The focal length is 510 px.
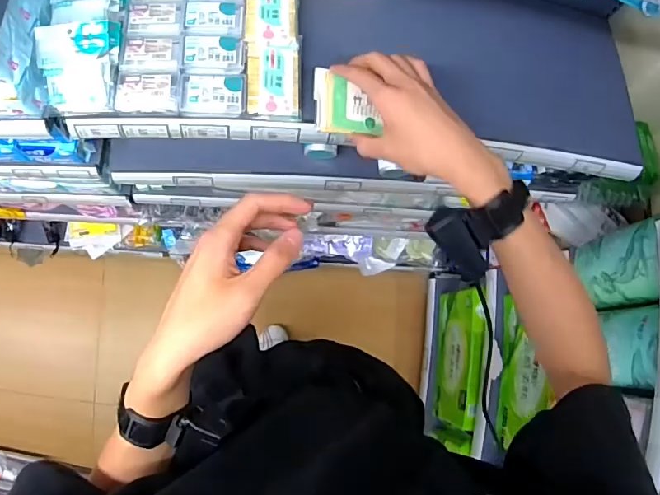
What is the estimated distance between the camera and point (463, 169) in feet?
1.44

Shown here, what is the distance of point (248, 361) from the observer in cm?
63.4

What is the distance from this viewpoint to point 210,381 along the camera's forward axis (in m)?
0.60

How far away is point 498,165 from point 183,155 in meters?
0.57

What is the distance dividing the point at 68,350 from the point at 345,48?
1405 millimetres

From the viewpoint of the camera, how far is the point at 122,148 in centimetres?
82.9

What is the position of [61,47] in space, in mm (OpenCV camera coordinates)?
(-318, -254, 532)

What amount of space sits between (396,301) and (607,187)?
2.612ft

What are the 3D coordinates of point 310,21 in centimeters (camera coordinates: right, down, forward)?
(-1.2, -31.0, 66.2)

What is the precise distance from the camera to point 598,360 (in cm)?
44.6

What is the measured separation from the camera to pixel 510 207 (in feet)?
1.44

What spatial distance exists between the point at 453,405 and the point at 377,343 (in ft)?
1.24

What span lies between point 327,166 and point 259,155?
11.7 cm

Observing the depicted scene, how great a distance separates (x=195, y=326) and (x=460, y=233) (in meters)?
0.25

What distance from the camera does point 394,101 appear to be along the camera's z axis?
45.0 centimetres

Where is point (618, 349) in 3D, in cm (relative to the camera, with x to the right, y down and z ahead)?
(52.9, 16.9, 79.2)

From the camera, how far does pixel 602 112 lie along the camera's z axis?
0.75 m

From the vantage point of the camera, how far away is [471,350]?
1.35m
